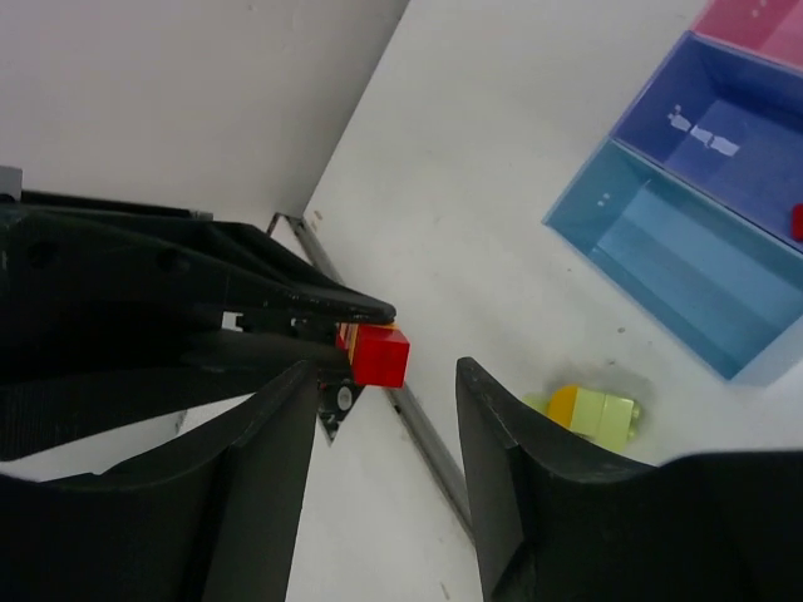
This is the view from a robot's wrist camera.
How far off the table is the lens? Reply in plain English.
It's 381 mm up.
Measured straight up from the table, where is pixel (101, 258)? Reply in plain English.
It's 357 mm up.
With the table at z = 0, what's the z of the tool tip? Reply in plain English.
I'd estimate 285 mm.
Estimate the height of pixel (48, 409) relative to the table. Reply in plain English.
Its height is 362 mm.
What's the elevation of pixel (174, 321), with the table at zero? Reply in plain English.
Its height is 330 mm.
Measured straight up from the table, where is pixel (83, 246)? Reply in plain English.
It's 362 mm up.
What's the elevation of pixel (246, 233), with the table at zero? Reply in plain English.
It's 300 mm up.
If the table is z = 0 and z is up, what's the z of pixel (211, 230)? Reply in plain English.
Its height is 315 mm.
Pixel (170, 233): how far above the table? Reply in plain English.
Its height is 332 mm.
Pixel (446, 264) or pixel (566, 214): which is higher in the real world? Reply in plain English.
It's pixel (566, 214).
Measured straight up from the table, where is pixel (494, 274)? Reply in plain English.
It's 0 mm up.
